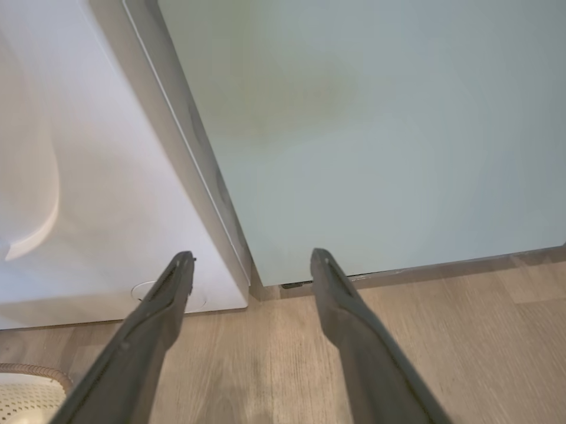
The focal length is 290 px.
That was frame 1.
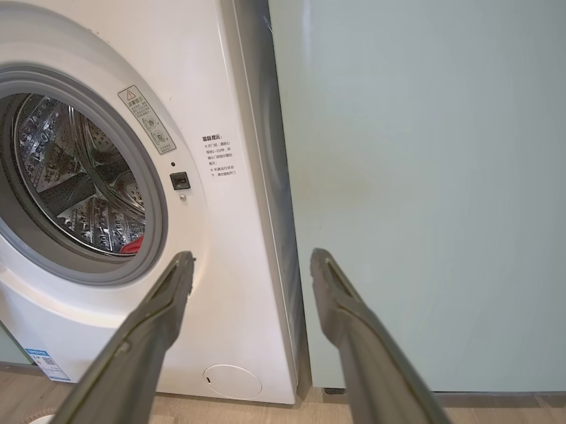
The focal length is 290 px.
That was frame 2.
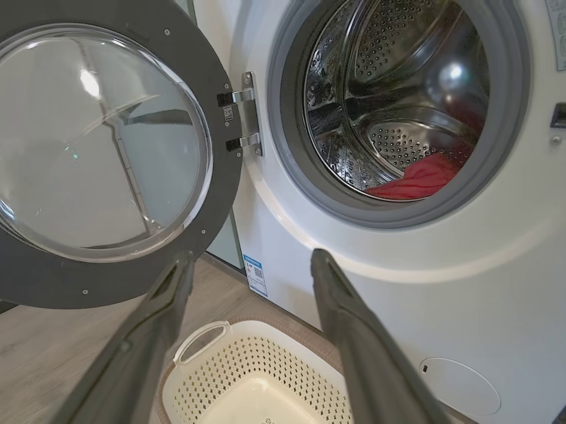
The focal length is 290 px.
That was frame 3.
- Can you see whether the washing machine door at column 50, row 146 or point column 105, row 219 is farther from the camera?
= point column 105, row 219
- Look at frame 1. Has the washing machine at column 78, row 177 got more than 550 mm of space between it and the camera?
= no
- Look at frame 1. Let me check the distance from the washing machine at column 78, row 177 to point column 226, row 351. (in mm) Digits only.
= 342
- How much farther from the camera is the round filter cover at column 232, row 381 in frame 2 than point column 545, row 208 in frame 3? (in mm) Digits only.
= 216
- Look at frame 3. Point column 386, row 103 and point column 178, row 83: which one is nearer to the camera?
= point column 178, row 83
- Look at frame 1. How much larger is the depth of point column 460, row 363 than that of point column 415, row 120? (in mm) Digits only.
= 169
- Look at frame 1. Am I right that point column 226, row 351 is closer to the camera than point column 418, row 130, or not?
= no
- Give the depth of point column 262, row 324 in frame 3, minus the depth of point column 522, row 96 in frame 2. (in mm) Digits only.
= 237
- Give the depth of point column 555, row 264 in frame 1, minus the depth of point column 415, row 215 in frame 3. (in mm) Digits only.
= 93
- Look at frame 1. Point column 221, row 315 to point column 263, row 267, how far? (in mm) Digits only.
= 172
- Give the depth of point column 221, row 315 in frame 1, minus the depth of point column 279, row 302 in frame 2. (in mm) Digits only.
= 70
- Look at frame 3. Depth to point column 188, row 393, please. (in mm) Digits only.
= 462
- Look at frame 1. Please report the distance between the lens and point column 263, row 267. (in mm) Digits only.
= 381
